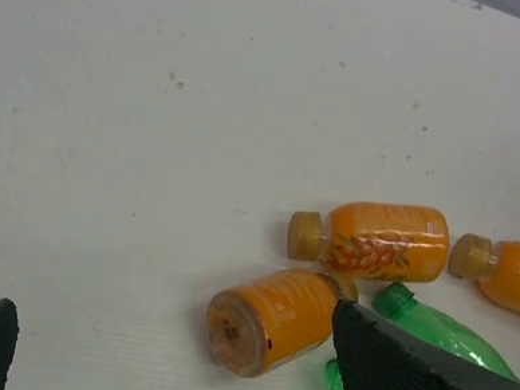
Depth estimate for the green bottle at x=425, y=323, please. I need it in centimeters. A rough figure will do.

43 cm.

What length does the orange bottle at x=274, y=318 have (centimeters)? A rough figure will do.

12 cm.

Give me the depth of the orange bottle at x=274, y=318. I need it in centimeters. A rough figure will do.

34 cm.

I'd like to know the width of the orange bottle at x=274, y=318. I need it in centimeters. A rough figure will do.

6 cm.

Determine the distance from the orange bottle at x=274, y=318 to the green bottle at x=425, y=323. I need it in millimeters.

161 mm.

